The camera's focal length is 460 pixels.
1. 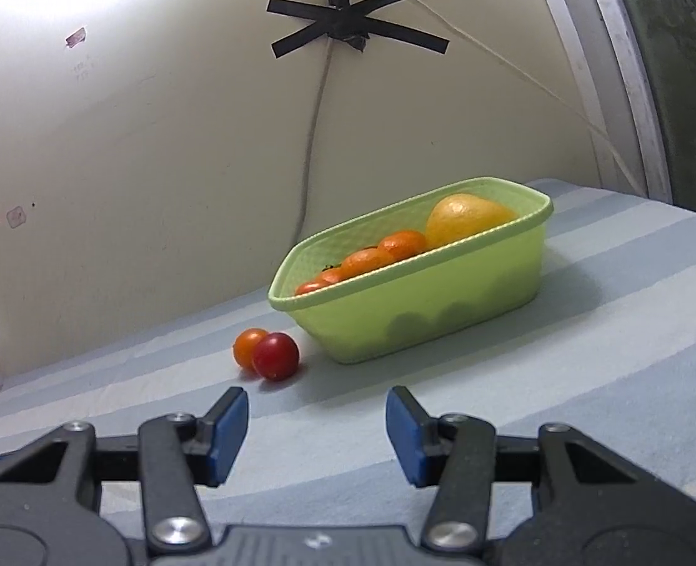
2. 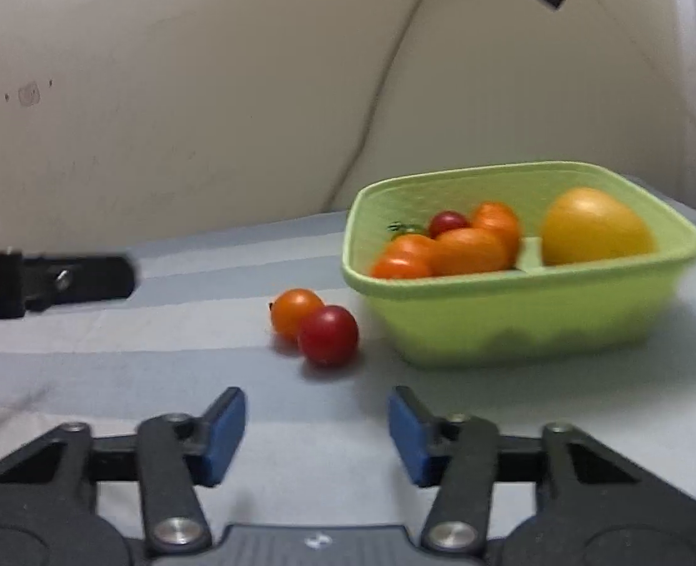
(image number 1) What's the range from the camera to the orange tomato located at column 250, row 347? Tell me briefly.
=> About 10.7in from the camera.
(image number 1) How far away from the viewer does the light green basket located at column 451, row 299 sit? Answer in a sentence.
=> It's 8.8in away.
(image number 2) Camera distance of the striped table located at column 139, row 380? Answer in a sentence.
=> That's 8.6in.
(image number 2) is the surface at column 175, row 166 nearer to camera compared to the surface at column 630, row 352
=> No
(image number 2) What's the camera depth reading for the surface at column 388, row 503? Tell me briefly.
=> Roughly 5.4in from the viewpoint.
